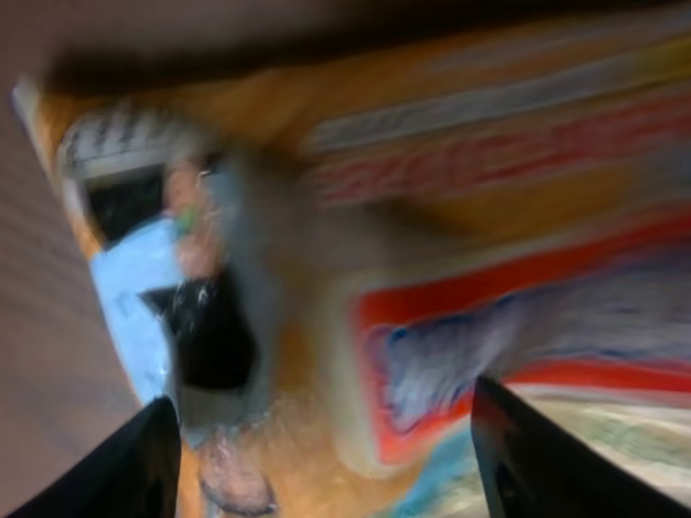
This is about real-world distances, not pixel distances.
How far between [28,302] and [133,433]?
0.324ft

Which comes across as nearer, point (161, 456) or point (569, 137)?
point (161, 456)

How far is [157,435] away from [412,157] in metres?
0.078

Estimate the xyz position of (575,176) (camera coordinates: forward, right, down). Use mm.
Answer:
(111, 52, -19)

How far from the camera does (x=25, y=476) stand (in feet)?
0.607

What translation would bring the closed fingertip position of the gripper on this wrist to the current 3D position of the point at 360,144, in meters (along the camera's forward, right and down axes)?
(0.014, 0.011, -0.061)

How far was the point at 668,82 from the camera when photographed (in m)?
0.102

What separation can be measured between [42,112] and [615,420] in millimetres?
178

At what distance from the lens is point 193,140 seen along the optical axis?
105 mm

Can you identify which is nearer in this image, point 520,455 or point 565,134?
point 520,455

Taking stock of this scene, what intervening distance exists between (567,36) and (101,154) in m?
0.104

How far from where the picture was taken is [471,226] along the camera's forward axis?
0.115 meters

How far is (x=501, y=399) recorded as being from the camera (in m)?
0.085

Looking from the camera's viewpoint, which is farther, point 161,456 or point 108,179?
point 108,179

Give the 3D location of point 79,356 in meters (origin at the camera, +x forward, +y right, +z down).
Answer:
(0.151, -0.090, 0.033)

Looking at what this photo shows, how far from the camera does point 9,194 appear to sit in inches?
4.89

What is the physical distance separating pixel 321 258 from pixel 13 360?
0.401 feet

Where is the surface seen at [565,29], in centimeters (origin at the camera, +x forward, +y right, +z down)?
(9.9, 4.5, -4.7)

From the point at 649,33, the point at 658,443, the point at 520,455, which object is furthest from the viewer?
the point at 658,443

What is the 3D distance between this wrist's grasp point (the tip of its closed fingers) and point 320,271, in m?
0.038

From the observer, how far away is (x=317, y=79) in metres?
0.104

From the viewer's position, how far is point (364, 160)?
0.362 ft

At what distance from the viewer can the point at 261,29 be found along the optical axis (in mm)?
102

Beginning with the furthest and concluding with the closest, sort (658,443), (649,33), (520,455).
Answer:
(658,443)
(649,33)
(520,455)

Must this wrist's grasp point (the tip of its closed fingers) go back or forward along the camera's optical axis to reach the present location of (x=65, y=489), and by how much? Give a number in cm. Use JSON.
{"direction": "back", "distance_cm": 3.8}

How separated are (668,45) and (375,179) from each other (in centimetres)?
6.5

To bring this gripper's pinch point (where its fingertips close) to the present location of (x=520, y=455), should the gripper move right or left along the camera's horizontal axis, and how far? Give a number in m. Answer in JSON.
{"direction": "right", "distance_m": 0.033}
